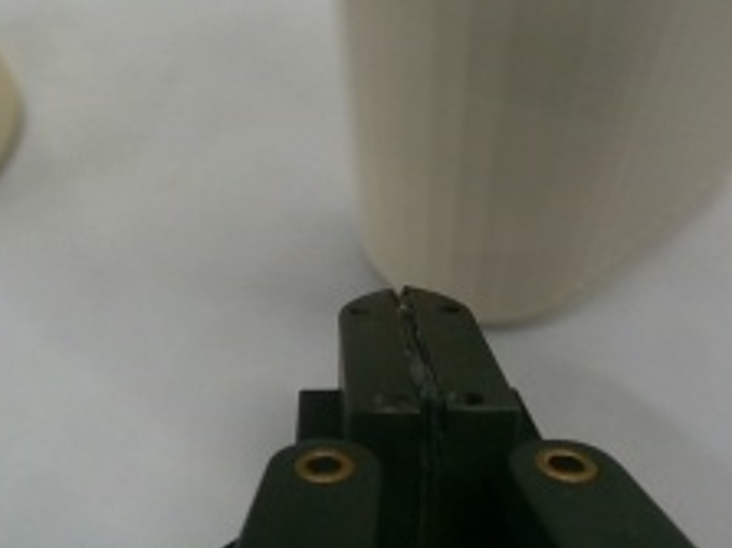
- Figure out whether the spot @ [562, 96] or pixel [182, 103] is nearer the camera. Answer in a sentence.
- The spot @ [562, 96] is closer.
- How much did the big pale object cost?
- Can't tell from the photo
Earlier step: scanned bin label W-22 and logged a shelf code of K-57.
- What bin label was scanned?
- The scanned bin label was W-22.
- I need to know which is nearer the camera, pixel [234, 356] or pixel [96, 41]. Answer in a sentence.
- Pixel [234, 356] is nearer the lens.
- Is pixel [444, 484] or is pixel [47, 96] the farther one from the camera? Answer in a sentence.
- Pixel [47, 96] is deeper.
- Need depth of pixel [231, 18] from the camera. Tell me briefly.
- 8.2 inches, roughly.
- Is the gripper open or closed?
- Closed
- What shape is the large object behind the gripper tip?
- Roughly cylindrical
